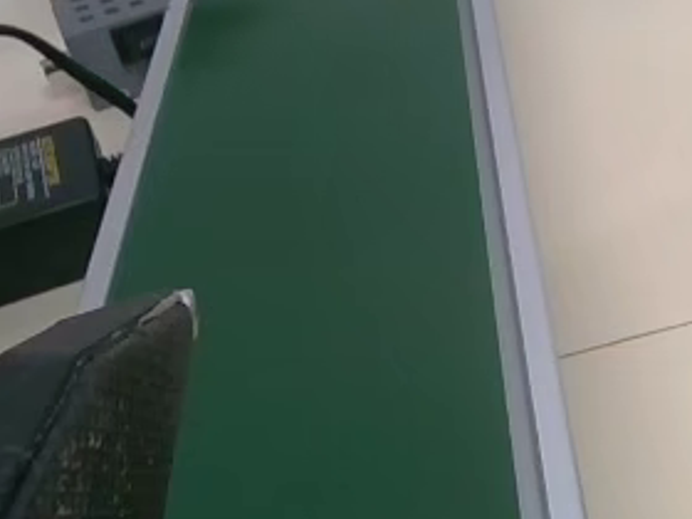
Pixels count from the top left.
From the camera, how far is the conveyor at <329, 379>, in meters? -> 0.186 m
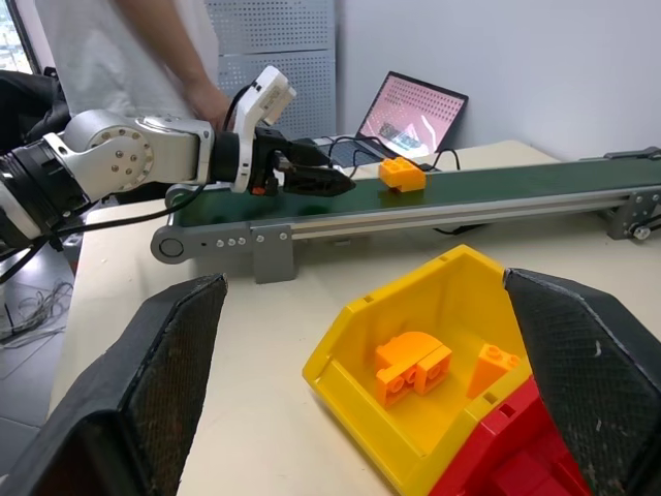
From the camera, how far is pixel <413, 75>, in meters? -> 1.139 m
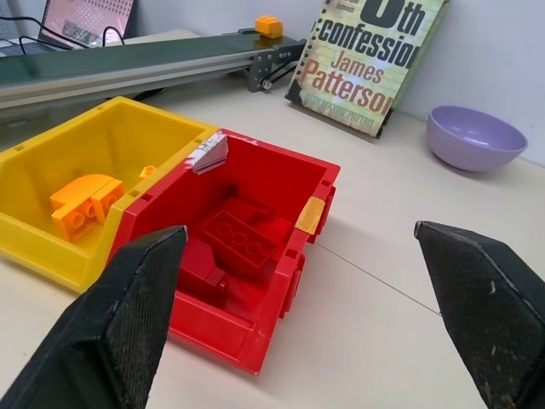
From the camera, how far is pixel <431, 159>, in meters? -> 0.496 m
